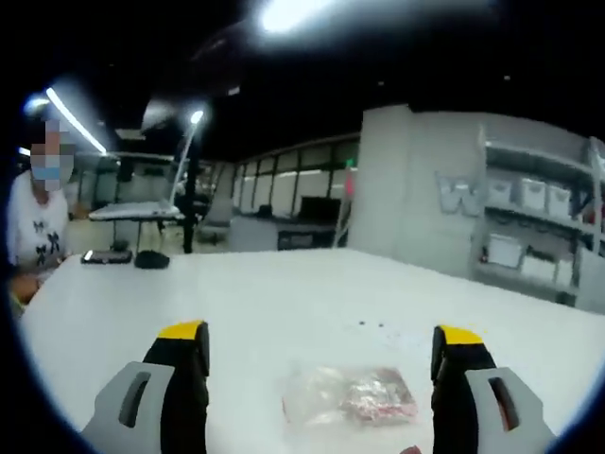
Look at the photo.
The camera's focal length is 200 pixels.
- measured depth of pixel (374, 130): 2.64 m
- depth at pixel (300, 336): 0.25 m
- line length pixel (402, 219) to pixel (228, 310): 2.60 m
